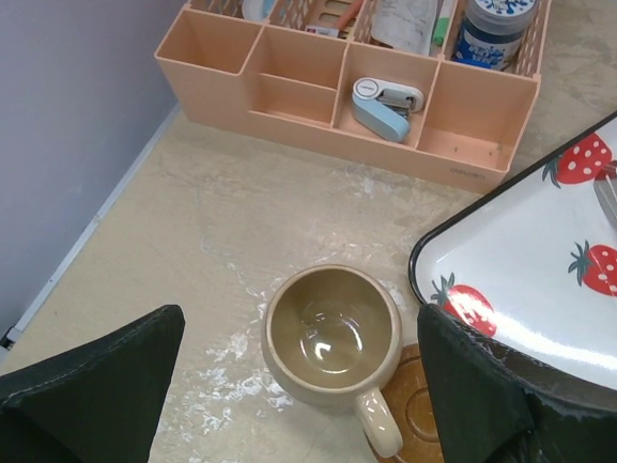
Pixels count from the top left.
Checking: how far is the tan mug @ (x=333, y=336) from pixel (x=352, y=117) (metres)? Somewhere around 0.208 meters.
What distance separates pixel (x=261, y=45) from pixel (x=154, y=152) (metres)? Just about 0.158 meters.
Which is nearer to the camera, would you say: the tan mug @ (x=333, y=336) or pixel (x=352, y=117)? The tan mug @ (x=333, y=336) is closer to the camera.
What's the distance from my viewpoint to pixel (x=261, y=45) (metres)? Maybe 0.380 meters.
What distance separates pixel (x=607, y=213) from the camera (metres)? Roughly 0.369 meters from the viewpoint.
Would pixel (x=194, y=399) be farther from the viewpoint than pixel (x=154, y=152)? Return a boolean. False
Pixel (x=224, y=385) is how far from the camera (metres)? The camera is 0.342 meters from pixel (x=224, y=385).
